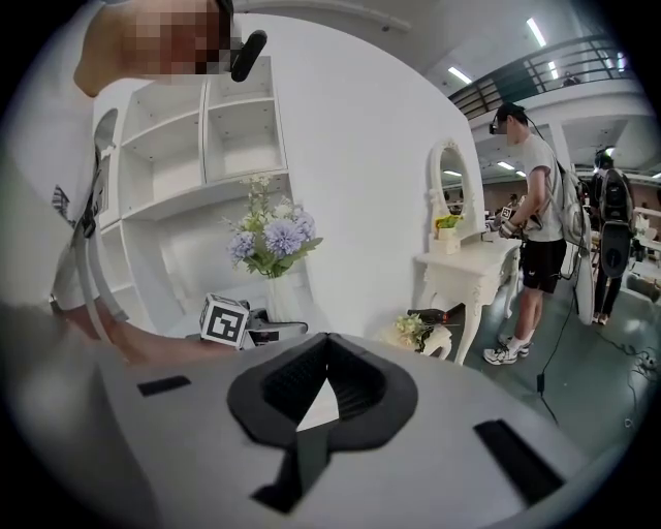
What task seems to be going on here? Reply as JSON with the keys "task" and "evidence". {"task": "people seem to be recording handling demonstrations around furniture, though the exact action is unclear", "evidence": "people wear head-mounted gear, and a cube with a black and white square marker is next to a person's arm"}
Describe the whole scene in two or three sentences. This is a wide, fisheye view of a large indoor space with white furniture, including shelves on the left and an ornate table with an oval mirror on the right. A vase of purple and white flowers stands near the middle, and a person leans in close on the left with their face blurred out. On the right, a person in a white shirt and black shorts stands wearing a headset and a backpack, with more people and equipment behind.
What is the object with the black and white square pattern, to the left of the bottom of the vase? It is a white cube-shaped marker with a black square code printed on it.
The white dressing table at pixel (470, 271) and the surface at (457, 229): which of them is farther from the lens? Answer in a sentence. Of the two, the white dressing table at pixel (470, 271) and the surface at (457, 229), the farther is the surface at (457, 229).
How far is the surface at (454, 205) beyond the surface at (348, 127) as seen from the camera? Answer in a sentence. Taking the surface at (348, 127) as the reference, the surface at (454, 205) is farther away by 15.2 inches.
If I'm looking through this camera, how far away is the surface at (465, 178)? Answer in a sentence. Judging by eye, the surface at (465, 178) is 42.3 inches from the camera.
